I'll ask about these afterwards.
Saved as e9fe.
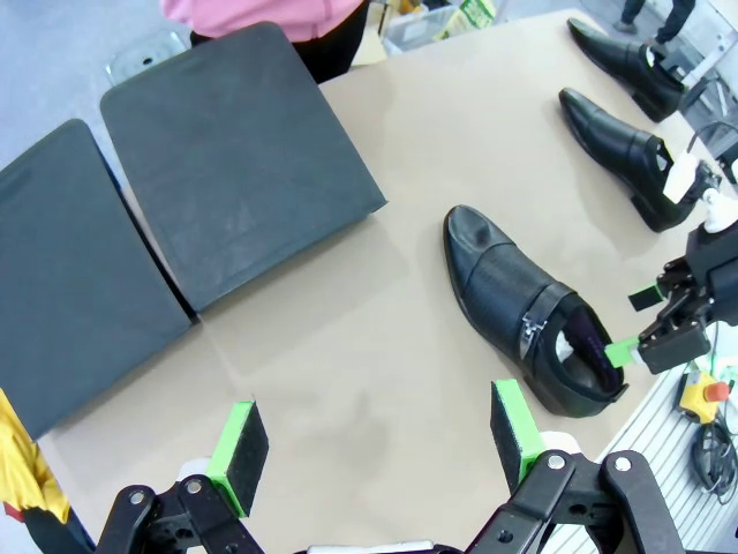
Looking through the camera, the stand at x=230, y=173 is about 14.6 inches away.
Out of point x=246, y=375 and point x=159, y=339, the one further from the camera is point x=246, y=375.
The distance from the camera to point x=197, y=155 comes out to 14.3 inches.
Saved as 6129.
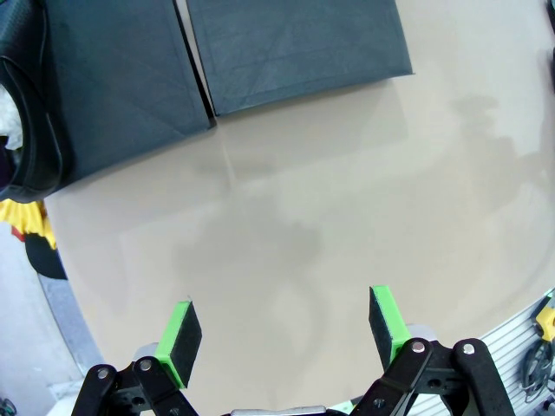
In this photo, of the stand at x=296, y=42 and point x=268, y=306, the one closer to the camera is the stand at x=296, y=42.
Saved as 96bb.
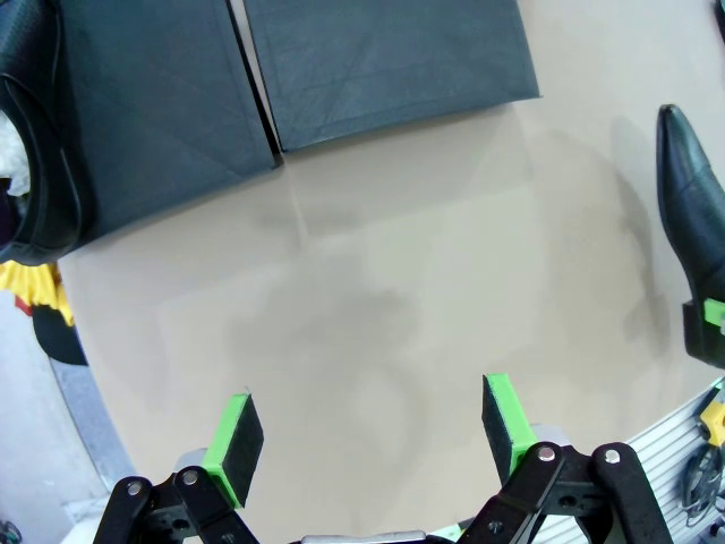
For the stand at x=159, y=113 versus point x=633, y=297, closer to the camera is the stand at x=159, y=113.
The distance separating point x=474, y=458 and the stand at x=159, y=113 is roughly 16.4 inches.
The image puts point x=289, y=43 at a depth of 10.3 inches.
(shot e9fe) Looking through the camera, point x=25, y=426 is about 11.3 inches away.
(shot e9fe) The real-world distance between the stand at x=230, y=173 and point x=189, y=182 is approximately 1.6 inches.
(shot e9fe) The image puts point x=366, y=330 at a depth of 17.1 inches.
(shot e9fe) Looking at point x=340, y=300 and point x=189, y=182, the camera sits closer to point x=189, y=182.
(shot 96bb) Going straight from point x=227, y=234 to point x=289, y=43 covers 6.6 inches.
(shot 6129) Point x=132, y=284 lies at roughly 13.7 inches from the camera.
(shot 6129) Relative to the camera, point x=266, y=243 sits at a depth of 14.1 inches.
